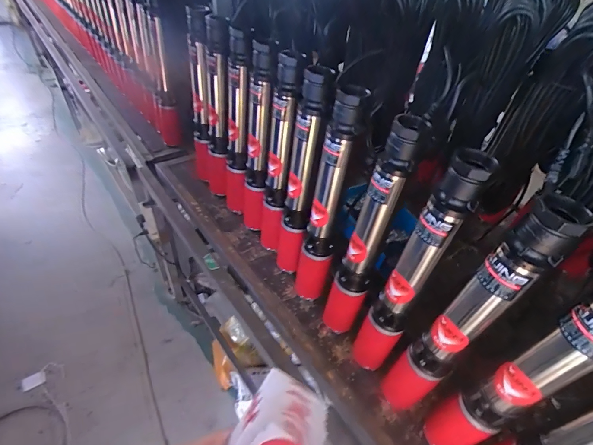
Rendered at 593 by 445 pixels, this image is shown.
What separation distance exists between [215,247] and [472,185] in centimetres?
73.9

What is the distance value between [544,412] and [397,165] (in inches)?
23.04

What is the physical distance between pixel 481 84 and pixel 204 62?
0.677 meters

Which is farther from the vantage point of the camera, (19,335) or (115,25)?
(19,335)

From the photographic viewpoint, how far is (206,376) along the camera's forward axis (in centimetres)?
146.2

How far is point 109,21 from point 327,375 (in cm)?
168.8

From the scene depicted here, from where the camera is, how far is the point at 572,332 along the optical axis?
372 millimetres

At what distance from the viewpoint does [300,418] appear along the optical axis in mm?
334

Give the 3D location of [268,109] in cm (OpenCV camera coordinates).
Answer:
(-6.2, -25.6, 73.9)

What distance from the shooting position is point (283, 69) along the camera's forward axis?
2.151ft

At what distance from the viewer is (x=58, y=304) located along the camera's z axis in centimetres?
186.8

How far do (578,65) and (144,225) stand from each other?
1.360m

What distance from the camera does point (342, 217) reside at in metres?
0.778

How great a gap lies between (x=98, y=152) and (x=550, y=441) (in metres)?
2.880

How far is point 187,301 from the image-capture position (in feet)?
5.688

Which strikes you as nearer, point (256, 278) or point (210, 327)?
point (256, 278)

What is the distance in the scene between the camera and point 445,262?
1.044 meters

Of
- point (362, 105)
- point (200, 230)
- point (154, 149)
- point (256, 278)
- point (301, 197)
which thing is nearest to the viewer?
point (362, 105)

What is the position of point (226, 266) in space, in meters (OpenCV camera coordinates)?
(-0.196, 0.125, 0.922)

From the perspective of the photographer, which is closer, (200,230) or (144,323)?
(200,230)

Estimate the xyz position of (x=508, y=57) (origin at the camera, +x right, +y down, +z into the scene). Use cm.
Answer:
(32.1, -25.0, 49.3)

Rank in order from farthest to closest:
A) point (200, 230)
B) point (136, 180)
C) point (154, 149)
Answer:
point (154, 149), point (136, 180), point (200, 230)

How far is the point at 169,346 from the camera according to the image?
1574mm
